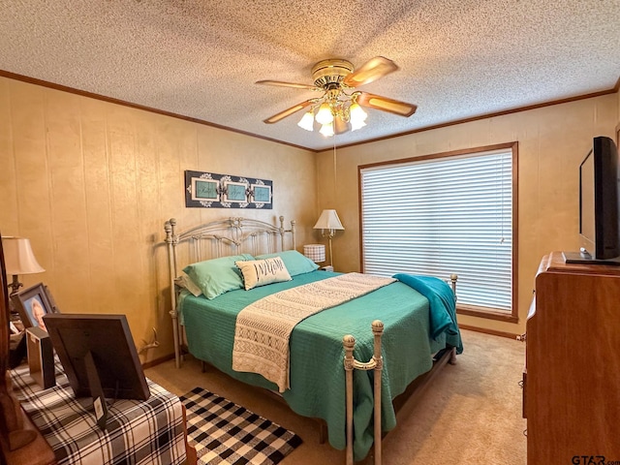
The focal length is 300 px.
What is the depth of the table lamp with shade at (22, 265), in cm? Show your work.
Endpoints: (3, 235), (13, 293)
Real span ≈ 36.4 cm
Apparent span = √((13 - 3)² + (293 - 235)²) = 59 px
Depth = focal length · real span / apparent span = 300 · 36.4 / 59 = 185.1 cm
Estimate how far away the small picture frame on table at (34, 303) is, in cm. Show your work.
Endpoints: (26, 288), (45, 330)
Real span ≈ 21.7 cm
Apparent span = √((45 - 26)² + (330 - 288)²) = 46 px
Depth = focal length · real span / apparent span = 300 · 21.7 / 46 = 141.5 cm
